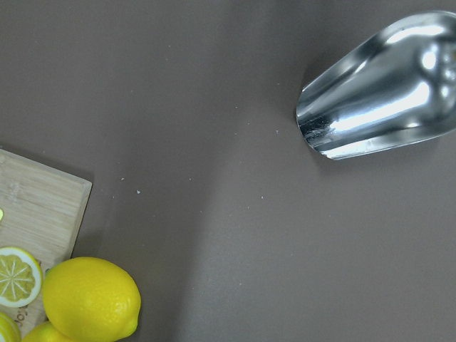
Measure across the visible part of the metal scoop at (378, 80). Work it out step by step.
Physical size ~ 9.1 cm
Endpoints: (369, 39), (394, 146)
Apparent size = sqrt((394 - 369)**2 + (146 - 39)**2) = 110 px
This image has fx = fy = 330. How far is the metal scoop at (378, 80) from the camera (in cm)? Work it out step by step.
Depth = focal length * physical size / apparent size = 330 * 9.1 / 110 = 27.3 cm
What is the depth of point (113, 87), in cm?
31.1
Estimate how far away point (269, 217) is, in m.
0.31
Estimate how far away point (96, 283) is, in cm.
27.5
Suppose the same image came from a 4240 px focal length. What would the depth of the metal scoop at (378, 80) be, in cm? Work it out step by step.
Depth = focal length * physical size / apparent size = 4240 * 9.1 / 110 = 350.8 cm
